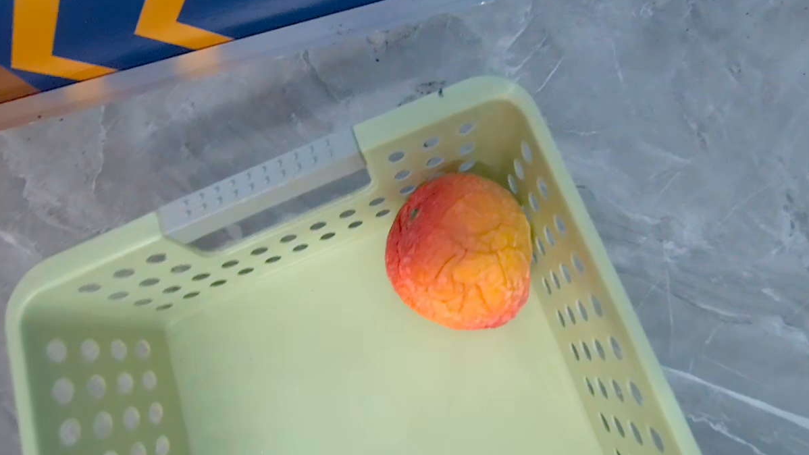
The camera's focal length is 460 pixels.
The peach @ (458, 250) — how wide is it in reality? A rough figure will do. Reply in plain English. The span of the peach @ (458, 250) from edge to edge is 6 cm.
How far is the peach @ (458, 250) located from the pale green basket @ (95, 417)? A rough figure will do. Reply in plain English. The straight-line distance between the peach @ (458, 250) and the pale green basket @ (95, 417) is 16 cm.
